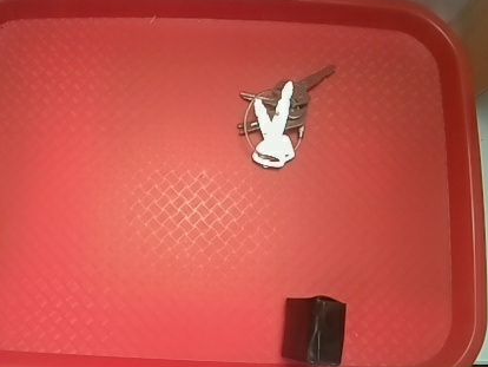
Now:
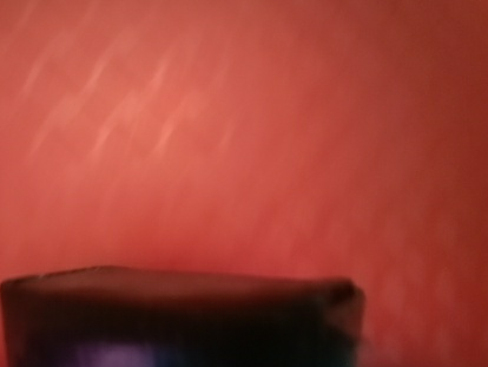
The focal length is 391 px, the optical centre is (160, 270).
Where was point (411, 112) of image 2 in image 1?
[370, 245]
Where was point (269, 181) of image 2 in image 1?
[328, 260]
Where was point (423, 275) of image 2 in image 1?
[371, 290]
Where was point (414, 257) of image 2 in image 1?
[368, 285]
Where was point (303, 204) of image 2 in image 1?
[337, 267]
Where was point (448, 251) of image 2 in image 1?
[379, 285]
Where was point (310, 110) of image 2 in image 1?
[341, 243]
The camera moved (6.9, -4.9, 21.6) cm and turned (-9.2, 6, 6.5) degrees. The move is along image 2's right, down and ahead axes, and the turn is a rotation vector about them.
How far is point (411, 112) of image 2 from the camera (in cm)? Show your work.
Same point in image 1: (370, 245)
Lens distortion: too large to triangulate
Depth ~ 7.6 cm
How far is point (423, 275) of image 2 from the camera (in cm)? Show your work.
Same point in image 1: (371, 290)
Lens distortion: too large to triangulate
Depth ~ 7.8 cm
